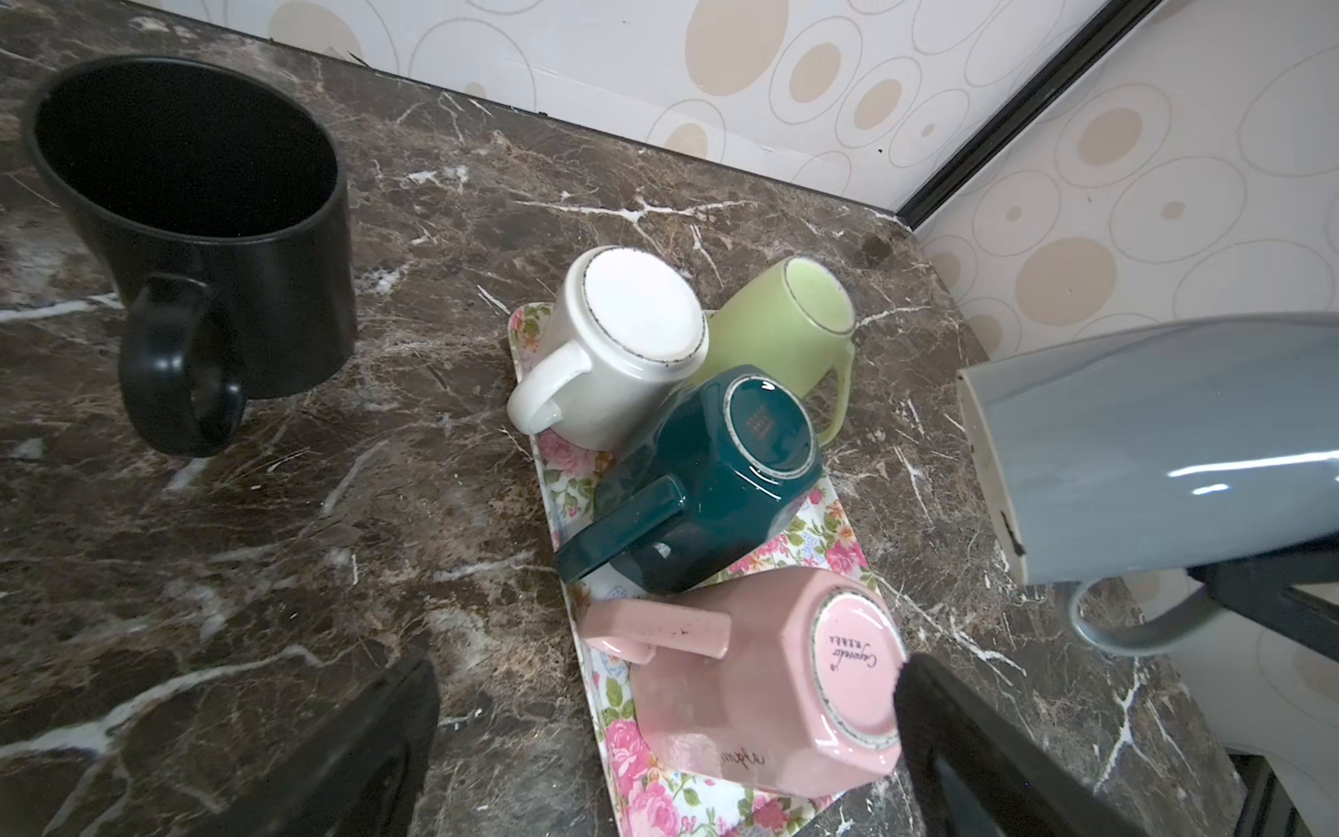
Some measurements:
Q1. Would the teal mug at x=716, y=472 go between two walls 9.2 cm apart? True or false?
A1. True.

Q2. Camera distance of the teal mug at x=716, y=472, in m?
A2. Roughly 0.184 m from the viewpoint.

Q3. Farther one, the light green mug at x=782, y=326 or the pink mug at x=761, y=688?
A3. The light green mug is more distant.

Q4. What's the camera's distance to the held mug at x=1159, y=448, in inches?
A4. Estimated at 5.6 in.

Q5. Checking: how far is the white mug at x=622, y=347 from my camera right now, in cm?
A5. 22.2 cm from the camera.

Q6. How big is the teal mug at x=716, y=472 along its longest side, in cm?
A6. 13.4 cm or so.

